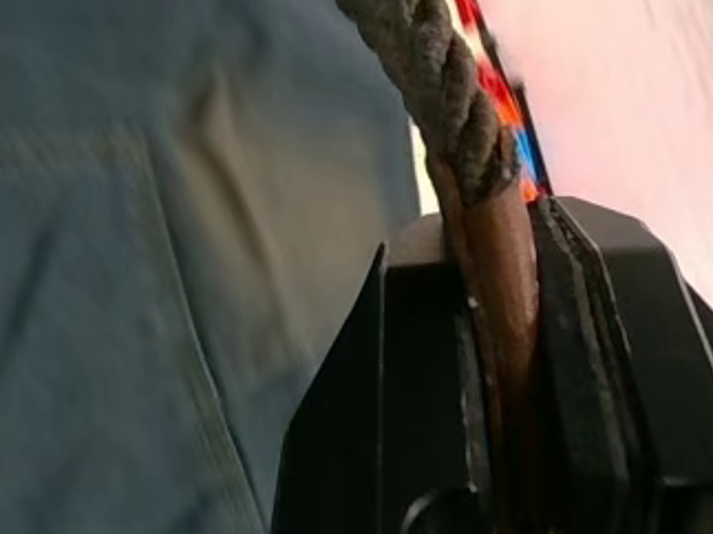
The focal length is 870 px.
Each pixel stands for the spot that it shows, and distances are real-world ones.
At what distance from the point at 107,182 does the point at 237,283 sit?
64 mm

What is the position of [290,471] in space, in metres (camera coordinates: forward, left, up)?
(0.063, 0.005, -0.015)

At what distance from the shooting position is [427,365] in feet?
0.213

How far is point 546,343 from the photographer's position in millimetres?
67

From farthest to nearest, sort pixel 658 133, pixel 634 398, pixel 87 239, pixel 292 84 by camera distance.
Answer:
pixel 658 133, pixel 292 84, pixel 87 239, pixel 634 398

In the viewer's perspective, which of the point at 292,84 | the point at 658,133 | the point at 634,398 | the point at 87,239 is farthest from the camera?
the point at 658,133

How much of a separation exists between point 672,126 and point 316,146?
0.360 metres

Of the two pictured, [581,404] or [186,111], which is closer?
[581,404]

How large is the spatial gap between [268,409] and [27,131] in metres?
0.129

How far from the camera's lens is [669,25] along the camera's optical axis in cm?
62.4

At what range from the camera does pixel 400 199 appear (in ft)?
1.541

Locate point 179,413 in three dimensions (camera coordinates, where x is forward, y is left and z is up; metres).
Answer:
(0.300, 0.058, -0.049)

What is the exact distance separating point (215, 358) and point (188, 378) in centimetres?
1.4

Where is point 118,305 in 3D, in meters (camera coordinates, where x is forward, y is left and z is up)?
(0.291, 0.077, -0.012)

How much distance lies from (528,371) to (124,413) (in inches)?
9.19

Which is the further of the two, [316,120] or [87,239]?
[316,120]

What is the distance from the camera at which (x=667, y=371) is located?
6.3 centimetres

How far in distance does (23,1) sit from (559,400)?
0.269 meters

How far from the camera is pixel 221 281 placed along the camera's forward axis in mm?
330

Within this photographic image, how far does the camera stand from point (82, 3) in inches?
11.79

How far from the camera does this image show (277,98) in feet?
1.268

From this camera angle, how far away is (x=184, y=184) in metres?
0.327

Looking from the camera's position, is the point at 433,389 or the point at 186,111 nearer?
the point at 433,389
